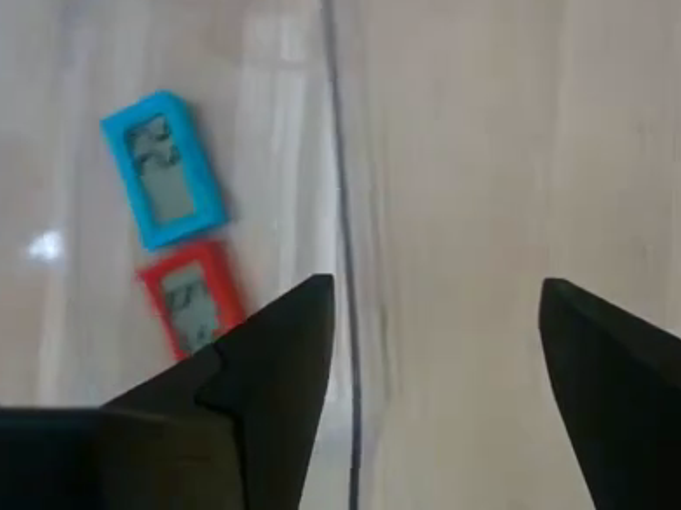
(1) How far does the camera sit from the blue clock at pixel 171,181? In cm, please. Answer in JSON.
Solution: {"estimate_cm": 24.3}
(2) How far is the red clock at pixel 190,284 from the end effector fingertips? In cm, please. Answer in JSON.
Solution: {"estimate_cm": 16.1}
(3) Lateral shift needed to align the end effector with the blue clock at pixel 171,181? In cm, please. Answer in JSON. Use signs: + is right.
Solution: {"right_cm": -10.2}
